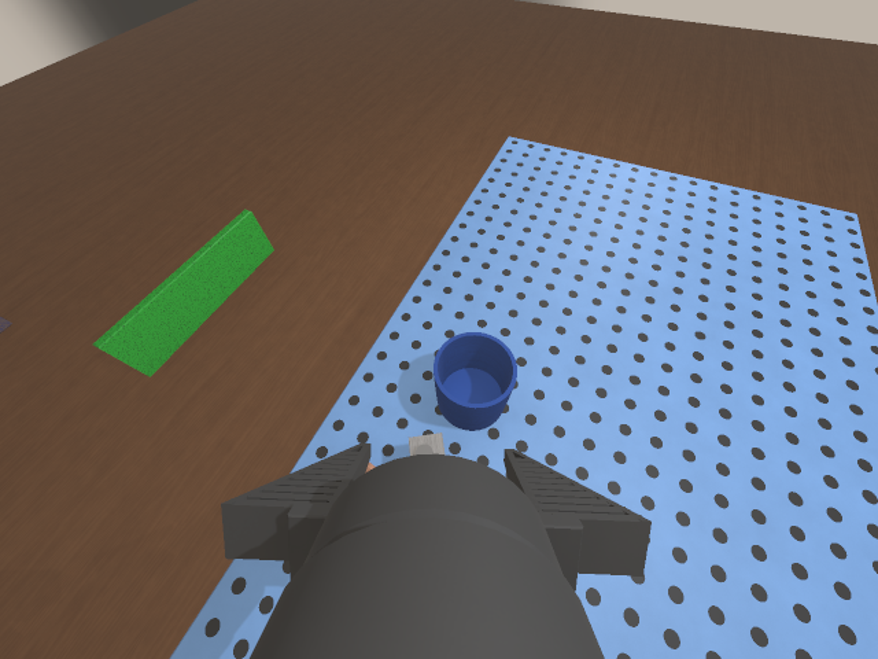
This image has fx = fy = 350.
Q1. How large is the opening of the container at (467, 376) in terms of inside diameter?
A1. Roughly 81 millimeters.

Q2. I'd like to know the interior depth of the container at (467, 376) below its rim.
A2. Roughly 83 millimeters.

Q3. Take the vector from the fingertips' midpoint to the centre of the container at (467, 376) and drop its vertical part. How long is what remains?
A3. Roughly 130 millimeters.

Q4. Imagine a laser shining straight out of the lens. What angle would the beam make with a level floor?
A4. Roughly 58 deg.

